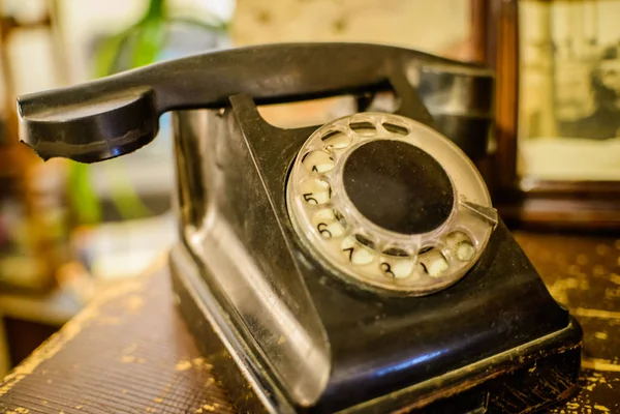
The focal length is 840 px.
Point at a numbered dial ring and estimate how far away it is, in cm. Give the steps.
Pixel: (389, 204)
Edge pixels: (296, 160), (484, 247)
Size in the image = √((484 − 296)² + (247 − 160)²) = 207 px
Physical size ≈ 7.7 cm
Depth = focal length × physical size ÷ size in the image = 840 × 7.7 ÷ 207 = 31.2 cm
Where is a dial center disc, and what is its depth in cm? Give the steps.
Pixel: (398, 186)
Edge pixels: (346, 159), (450, 213)
Size in the image = √((450 − 346)² + (213 − 159)²) = 117 px
Physical size ≈ 4.4 cm
Depth = focal length × physical size ÷ size in the image = 840 × 4.4 ÷ 117 = 31.6 cm
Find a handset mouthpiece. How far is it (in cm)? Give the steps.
Pixel: (87, 122)
Edge pixels: (20, 125), (157, 119)
Size in the image = √((157 − 20)² + (125 − 119)²) = 137 px
Physical size ≈ 5.2 cm
Depth = focal length × physical size ÷ size in the image = 840 × 5.2 ÷ 137 = 31.9 cm
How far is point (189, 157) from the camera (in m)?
0.382
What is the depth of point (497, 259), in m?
0.315
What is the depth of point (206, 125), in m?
0.367
